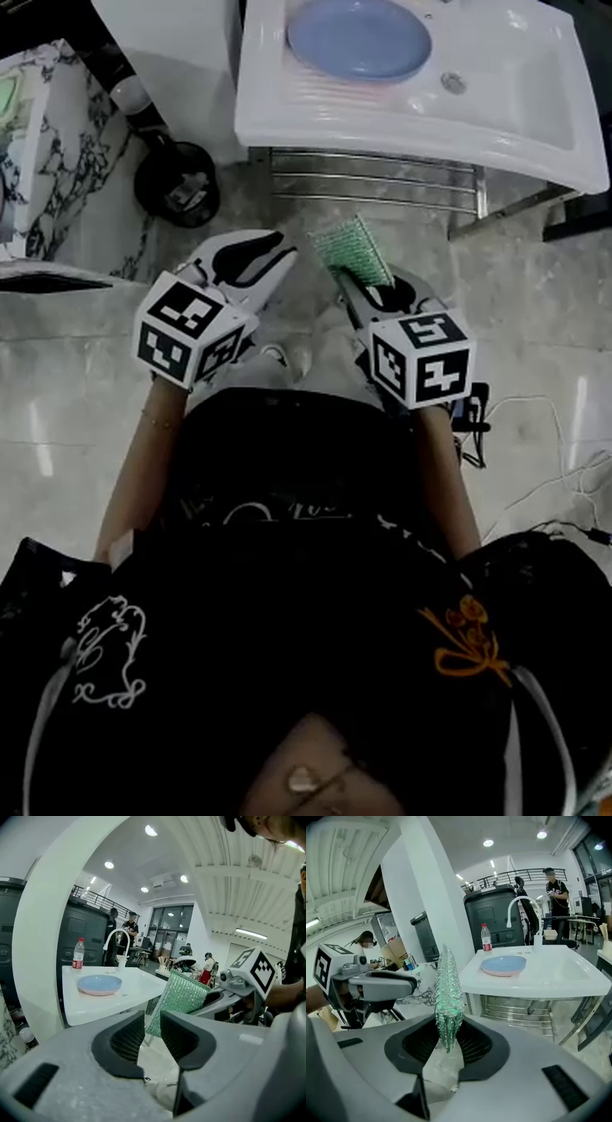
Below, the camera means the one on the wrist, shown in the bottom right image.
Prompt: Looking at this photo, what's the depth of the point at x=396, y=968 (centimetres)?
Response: Close to 122.4 centimetres.

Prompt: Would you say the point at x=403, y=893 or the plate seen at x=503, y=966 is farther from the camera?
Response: The point at x=403, y=893 is the more distant one.

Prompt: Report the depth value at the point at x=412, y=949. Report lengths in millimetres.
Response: Roughly 1269 millimetres.

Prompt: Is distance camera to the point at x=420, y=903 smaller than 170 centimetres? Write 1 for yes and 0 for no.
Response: 1

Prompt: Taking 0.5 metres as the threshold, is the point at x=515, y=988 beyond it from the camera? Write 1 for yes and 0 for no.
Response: 0

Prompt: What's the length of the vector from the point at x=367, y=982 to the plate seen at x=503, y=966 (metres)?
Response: The distance is about 0.592 metres.

